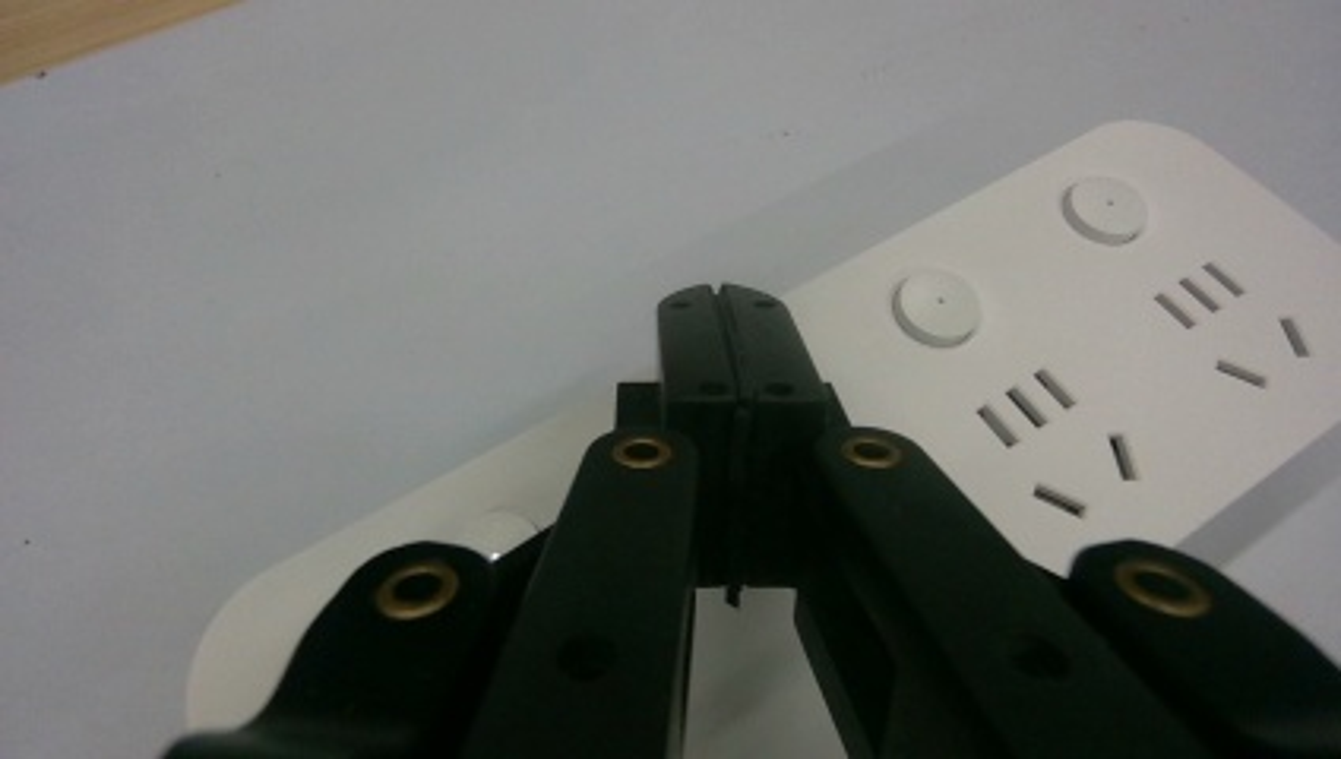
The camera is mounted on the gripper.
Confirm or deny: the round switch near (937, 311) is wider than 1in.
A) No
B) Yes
A
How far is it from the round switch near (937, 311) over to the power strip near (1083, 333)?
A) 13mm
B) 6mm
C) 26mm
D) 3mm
C
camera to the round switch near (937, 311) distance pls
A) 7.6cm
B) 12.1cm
B
